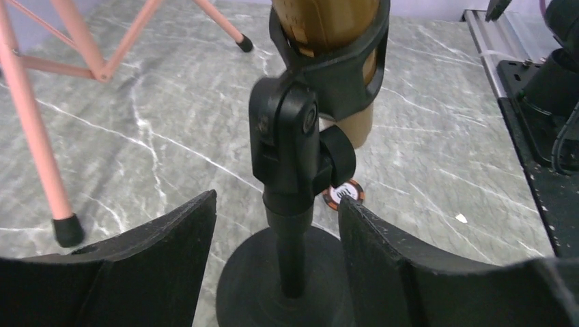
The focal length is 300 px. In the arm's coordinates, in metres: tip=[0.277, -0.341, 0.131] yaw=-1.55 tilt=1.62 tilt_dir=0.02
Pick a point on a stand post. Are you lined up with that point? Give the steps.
Stand post: at (290, 235)
Spot straight below the gripper: (276, 199)
Gap right in the picture ~ 0.007 m
Gap up in the picture ~ -0.018 m
Picture right, in the arm's axes = (cos(yaw), sin(yaw)) = (cos(-1.55), sin(-1.55)) = (0.021, -1.000)
Picture up, in the arm's axes = (-sin(yaw), cos(yaw)) = (1.000, 0.021)
Move = gap right * picture right + gap up * picture up = 0.007 * (0.021, -1.000) + (-0.018) * (1.000, 0.021) = (-0.018, -0.007) m
Target = tip + move = (0.277, -0.341) + (-0.018, -0.007) = (0.259, -0.348) m
Distance to move = sqrt((-0.018)**2 + (-0.007)**2) = 0.019 m
Lined up (within 0.02 m)? 0.019 < 0.02, so yes
